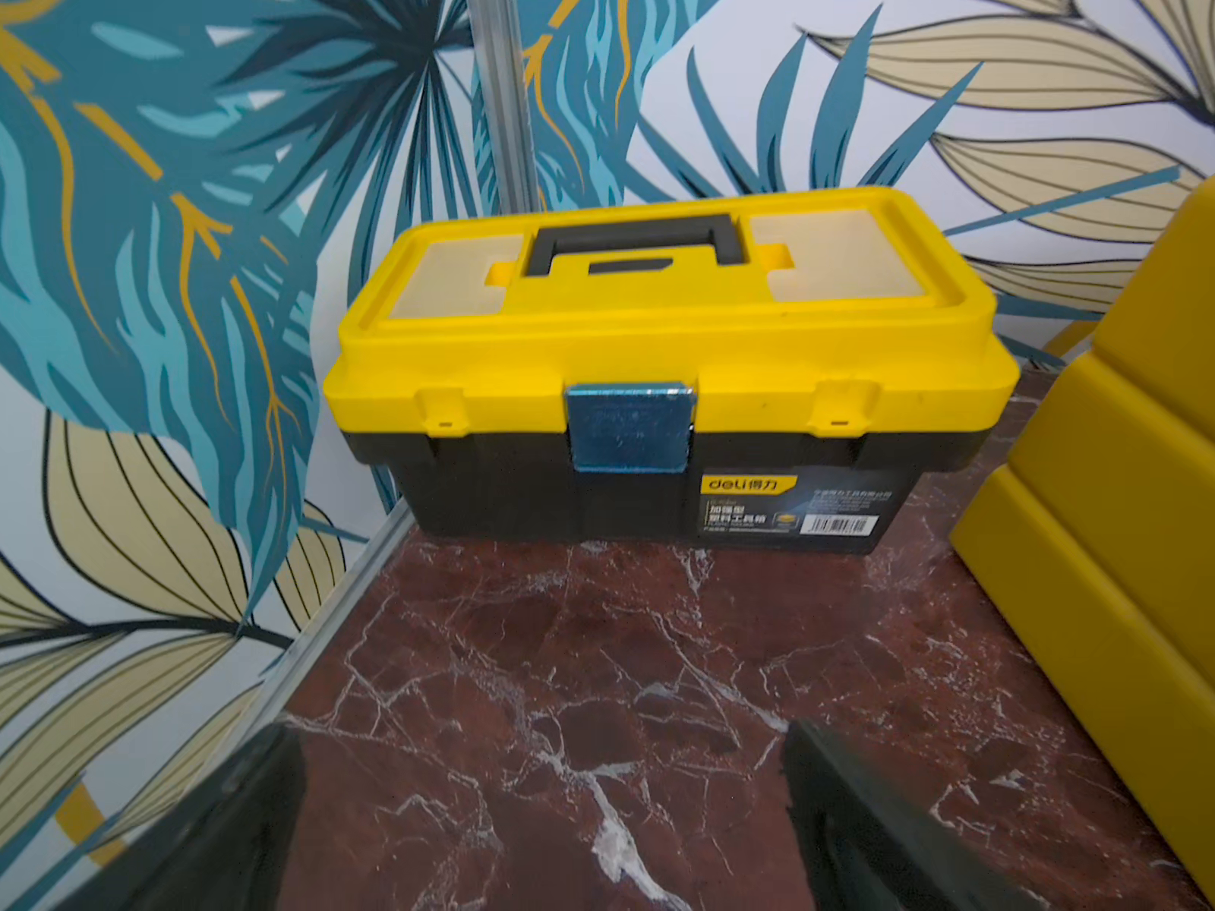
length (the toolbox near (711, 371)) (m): 0.346
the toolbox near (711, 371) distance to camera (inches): 10.0
